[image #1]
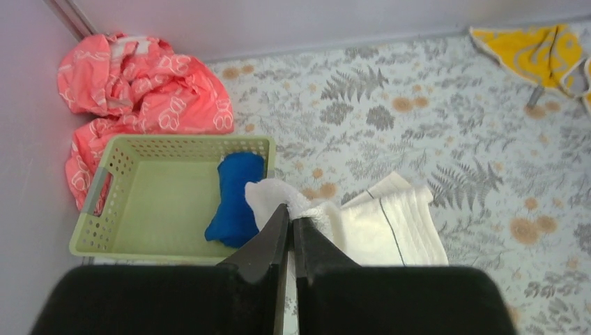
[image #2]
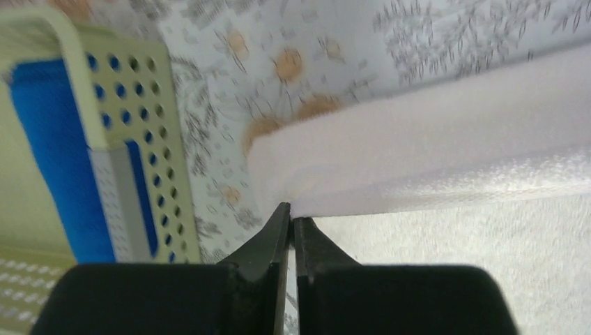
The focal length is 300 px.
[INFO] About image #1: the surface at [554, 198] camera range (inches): 20.4
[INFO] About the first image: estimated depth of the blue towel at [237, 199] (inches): 18.8
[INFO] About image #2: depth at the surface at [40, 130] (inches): 6.9
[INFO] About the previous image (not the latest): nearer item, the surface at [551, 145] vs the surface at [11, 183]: surface at [11, 183]
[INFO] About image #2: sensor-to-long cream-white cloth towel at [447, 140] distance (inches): 6.5
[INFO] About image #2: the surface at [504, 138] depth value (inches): 6.2
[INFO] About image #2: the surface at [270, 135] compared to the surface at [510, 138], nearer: surface at [510, 138]
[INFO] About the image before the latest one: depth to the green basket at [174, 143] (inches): 20.8
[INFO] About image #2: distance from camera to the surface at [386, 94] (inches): 7.1
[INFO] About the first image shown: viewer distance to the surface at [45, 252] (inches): 18.7
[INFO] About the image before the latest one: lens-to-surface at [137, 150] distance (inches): 22.0
